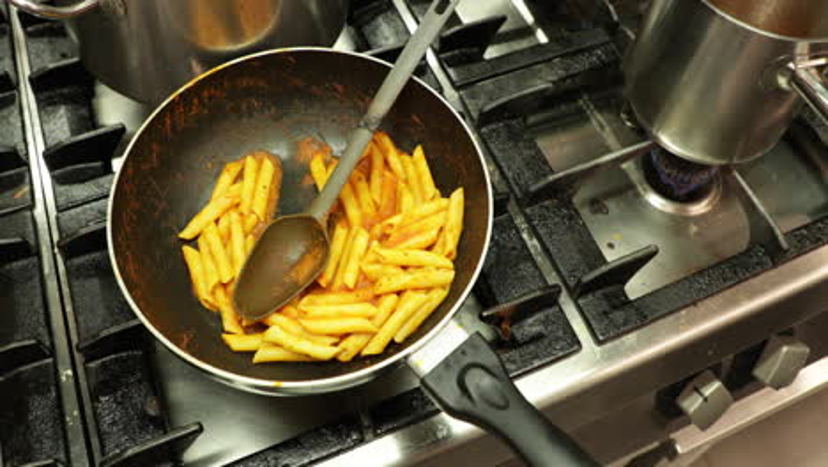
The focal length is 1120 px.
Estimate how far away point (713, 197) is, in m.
0.954
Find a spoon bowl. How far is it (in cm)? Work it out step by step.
Position in the image: (282, 266)
Endpoints: (241, 315), (317, 220)
Apparent size = √((317 - 241)² + (315 - 220)²) = 122 px
Physical size ≈ 9.3 cm
Depth = focal length × physical size / apparent size = 1120 × 9.3 / 122 = 85.4 cm
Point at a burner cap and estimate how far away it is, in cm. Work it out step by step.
Position in the image: (678, 176)
Endpoints: (643, 165), (712, 186)
Apparent size = √((712 - 643)² + (186 - 165)²) = 72 px
Physical size ≈ 6.1 cm
Depth = focal length × physical size / apparent size = 1120 × 6.1 / 72 = 94.9 cm
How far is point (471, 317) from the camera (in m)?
0.873
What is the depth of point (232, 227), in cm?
86.9
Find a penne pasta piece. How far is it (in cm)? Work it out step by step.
Position in the image: (414, 280)
Endpoints: (374, 285), (453, 275)
Apparent size = √((453 - 374)² + (285 - 275)²) = 80 px
Physical size ≈ 6.0 cm
Depth = focal length × physical size / apparent size = 1120 × 6.0 / 80 = 84.0 cm
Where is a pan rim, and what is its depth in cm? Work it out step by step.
Position in the image: (312, 382)
Endpoints: (110, 259), (482, 266)
Apparent size = √((482 - 110)² + (266 - 259)²) = 372 px
Physical size ≈ 25.4 cm
Depth = focal length × physical size / apparent size = 1120 × 25.4 / 372 = 76.5 cm
